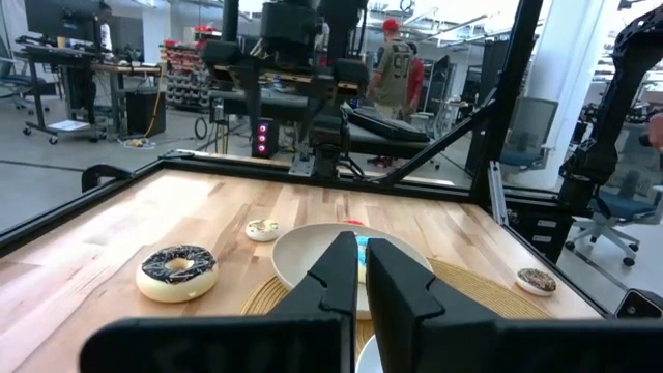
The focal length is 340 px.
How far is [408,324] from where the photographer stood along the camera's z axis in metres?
0.06

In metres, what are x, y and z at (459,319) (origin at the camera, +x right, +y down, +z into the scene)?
(0.021, 0.022, 0.057)

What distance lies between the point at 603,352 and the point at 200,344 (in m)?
0.04

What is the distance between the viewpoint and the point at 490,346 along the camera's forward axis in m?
0.04

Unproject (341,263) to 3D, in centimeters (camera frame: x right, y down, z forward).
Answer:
(0.2, 1.8, 8.1)

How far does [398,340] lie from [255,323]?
0.04 m

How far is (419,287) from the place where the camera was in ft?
0.23

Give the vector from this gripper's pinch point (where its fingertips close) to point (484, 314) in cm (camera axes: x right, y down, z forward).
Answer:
(1.6, 0.3, -5.1)

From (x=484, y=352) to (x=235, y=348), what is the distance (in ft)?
0.09

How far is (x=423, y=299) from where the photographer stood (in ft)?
0.21

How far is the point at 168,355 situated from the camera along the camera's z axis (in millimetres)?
35

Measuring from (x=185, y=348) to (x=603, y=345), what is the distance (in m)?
0.04

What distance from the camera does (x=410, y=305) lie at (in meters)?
0.06

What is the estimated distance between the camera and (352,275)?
76 mm

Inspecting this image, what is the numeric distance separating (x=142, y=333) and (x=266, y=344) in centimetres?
1.3

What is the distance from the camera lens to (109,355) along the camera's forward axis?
0.04 metres

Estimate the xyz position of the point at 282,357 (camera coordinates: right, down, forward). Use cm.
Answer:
(-0.6, 1.8, 3.6)

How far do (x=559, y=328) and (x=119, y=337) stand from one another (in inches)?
1.83

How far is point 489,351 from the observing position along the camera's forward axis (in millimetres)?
38
